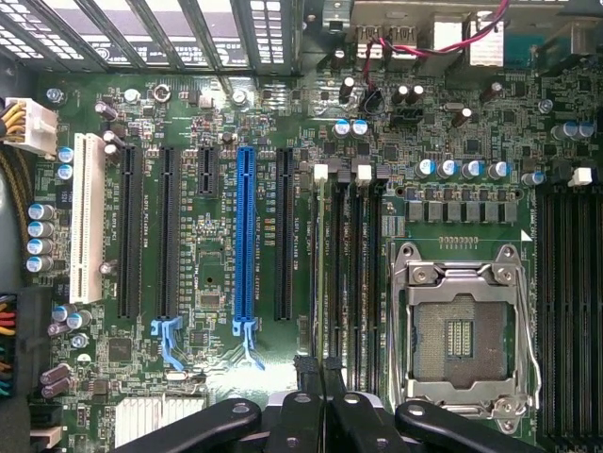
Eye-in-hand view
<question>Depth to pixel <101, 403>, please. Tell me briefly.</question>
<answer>Roughly 19.8 centimeters from the viewpoint.</answer>
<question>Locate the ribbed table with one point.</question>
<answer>I can't spot any ribbed table.</answer>
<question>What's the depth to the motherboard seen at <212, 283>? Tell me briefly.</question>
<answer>Close to 20.2 centimeters.</answer>
